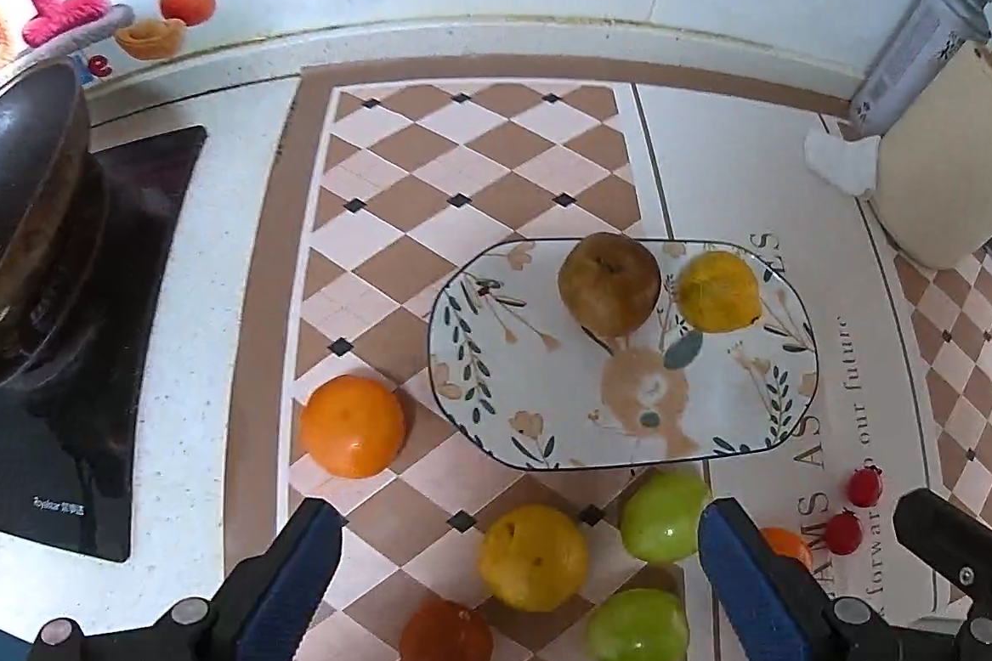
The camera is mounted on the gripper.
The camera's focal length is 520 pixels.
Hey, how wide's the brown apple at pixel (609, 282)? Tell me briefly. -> It's about 6.4 centimetres across.
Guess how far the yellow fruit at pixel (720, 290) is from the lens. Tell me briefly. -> Its depth is about 32.1 centimetres.
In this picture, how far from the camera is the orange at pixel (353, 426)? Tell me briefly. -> 29.2 centimetres, roughly.
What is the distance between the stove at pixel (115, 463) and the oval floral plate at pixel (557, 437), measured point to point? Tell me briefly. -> roughly 33.9 centimetres
